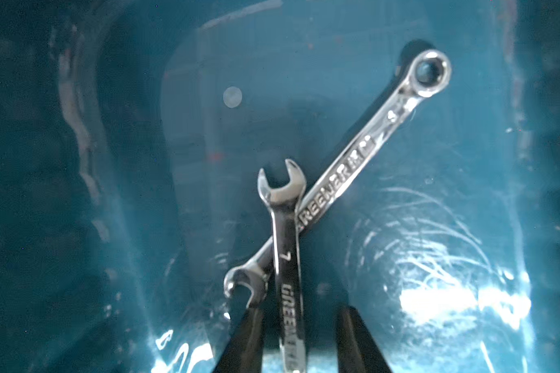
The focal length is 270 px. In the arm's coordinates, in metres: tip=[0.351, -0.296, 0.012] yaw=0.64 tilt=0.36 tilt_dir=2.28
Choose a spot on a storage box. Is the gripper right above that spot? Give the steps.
Storage box: at (507, 186)
Spot straight below the gripper: (303, 318)
Gap right in the image ≈ 0.063 m
Gap up in the image ≈ 0.045 m
Image right, in the arm's axes = (cos(yaw), sin(yaw)) = (cos(0.64), sin(0.64)) = (0.802, 0.597)
Image up, in the arm's axes = (-sin(yaw), cos(yaw)) = (-0.597, 0.802)
Move = gap right × image right + gap up × image up = 0.063 × (0.802, 0.597) + 0.045 × (-0.597, 0.802) = (0.024, 0.074) m
Goal = tip + move = (0.351, -0.296) + (0.024, 0.074) = (0.375, -0.222) m
Length of the move = √(0.024² + 0.074²) = 0.078 m
Lined up (within 0.02 m)? 0.078 ≥ 0.02, so no
